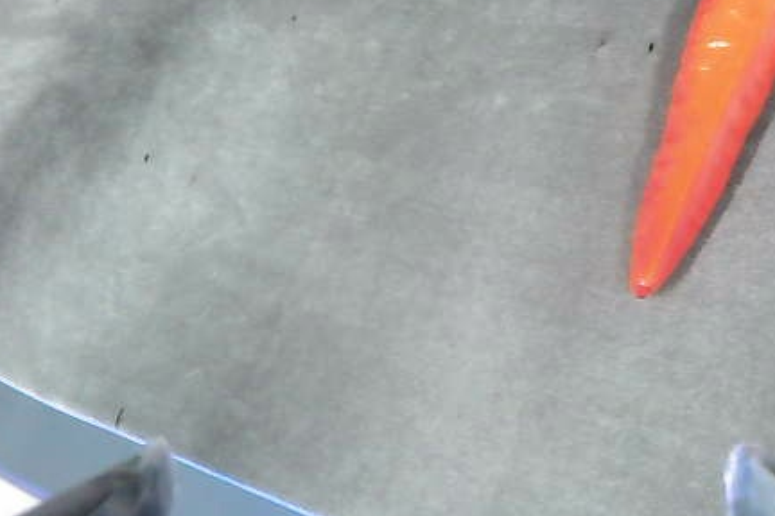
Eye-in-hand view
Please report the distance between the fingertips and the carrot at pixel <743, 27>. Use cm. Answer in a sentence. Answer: The Euclidean distance from the gripper fingertips to the carrot at pixel <743, 27> is 26.1 cm.
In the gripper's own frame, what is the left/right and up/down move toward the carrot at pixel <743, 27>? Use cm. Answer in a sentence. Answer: The alignment correction needed for the carrot at pixel <743, 27> in the tool frame is 11.4 cm right and 6.1 cm up.
